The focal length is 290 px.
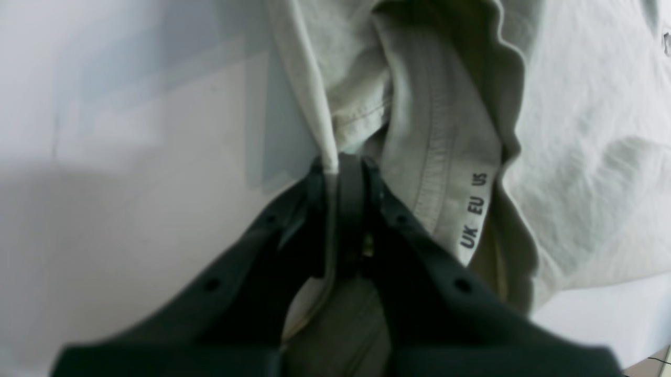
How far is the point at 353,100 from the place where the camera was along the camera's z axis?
116 mm

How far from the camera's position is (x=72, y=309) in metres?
0.097

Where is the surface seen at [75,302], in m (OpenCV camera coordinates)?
(-0.092, 0.038, 0.097)

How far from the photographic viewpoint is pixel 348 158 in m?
0.108

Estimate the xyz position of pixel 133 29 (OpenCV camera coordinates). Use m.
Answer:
(-0.072, -0.057, 0.098)

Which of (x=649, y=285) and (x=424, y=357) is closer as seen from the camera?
(x=424, y=357)

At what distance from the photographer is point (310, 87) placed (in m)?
0.109

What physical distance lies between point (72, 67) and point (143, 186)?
44mm

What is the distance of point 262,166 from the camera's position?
0.116 meters

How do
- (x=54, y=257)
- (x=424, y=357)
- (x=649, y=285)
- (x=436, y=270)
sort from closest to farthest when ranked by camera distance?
(x=424, y=357)
(x=436, y=270)
(x=54, y=257)
(x=649, y=285)

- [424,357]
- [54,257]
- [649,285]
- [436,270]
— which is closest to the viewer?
[424,357]

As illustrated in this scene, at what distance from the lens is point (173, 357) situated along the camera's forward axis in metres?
0.039

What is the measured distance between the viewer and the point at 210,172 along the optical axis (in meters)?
0.109

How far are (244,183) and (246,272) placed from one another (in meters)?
0.055

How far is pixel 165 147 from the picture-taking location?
0.104 m

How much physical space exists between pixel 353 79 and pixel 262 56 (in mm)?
38

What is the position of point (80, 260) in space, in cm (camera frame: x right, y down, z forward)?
(-9.0, 2.4, 9.7)

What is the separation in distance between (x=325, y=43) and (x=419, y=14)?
0.048 meters

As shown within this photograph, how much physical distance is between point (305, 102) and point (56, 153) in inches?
3.40

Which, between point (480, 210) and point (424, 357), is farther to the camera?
point (480, 210)

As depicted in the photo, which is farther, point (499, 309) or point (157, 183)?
point (157, 183)

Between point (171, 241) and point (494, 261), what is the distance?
0.478ft

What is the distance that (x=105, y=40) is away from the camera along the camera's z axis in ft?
0.313
